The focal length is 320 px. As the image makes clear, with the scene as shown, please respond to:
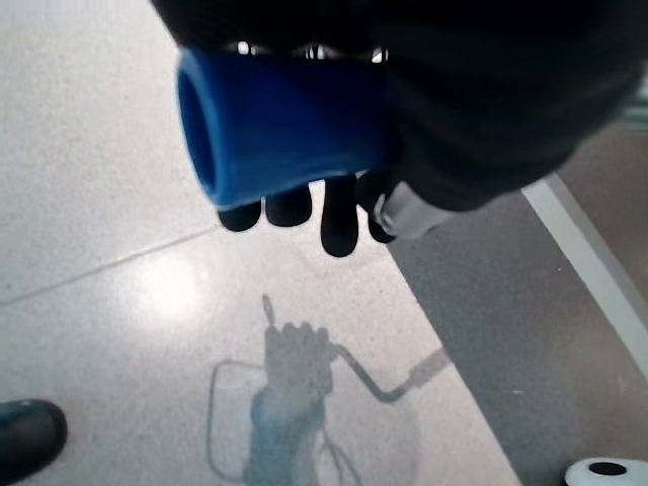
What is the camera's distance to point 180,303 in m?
0.355

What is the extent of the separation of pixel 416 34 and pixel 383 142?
1.44 inches

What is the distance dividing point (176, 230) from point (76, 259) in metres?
0.104

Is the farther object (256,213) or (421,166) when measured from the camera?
(256,213)

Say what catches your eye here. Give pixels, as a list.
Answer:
- white bed wheel (608, 471)
- blue grip (274, 126)

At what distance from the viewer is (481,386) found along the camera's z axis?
16.36 inches

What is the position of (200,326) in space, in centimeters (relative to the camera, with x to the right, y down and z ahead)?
(-14.4, 7.2, 35.2)

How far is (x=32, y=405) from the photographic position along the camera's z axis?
285 mm

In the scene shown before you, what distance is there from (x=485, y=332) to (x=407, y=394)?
0.152 meters

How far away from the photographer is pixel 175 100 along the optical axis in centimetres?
44.1

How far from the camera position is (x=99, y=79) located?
42.0cm

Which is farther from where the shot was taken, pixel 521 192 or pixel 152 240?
pixel 521 192

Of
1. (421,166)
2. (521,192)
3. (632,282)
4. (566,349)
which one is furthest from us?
(521,192)

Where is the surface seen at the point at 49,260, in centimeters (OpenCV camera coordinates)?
(-29.8, -0.1, 33.6)

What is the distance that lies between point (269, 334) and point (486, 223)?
1.279ft

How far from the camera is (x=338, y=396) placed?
0.364 meters

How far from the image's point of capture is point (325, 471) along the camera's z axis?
13.15 inches

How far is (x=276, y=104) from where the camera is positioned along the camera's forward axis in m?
0.074
